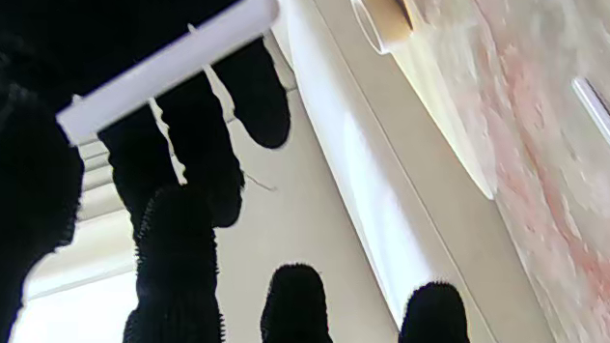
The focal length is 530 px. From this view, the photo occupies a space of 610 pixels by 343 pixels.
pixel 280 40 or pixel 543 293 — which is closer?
pixel 543 293

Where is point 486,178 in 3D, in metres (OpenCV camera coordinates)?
(0.187, 0.009, 0.564)

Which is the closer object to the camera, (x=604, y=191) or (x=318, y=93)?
(x=604, y=191)

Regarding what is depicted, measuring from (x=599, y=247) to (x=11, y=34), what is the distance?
13.95 inches

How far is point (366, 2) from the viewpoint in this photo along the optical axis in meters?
0.769

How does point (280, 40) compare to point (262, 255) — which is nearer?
point (262, 255)

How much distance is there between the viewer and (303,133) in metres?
0.657

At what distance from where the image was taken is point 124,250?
603 mm

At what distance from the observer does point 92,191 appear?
651 mm

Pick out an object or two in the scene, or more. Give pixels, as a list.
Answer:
- handle (167,67)

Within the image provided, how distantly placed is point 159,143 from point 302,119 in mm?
483

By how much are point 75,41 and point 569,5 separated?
0.271m

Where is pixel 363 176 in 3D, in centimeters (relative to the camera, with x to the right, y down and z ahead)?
(6.4, 0.7, 60.2)

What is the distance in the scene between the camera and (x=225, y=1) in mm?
198

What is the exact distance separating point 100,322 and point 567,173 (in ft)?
1.558

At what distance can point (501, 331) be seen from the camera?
1.645 feet

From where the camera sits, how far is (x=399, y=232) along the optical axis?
56.1cm

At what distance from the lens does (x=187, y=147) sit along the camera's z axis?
7.63 inches
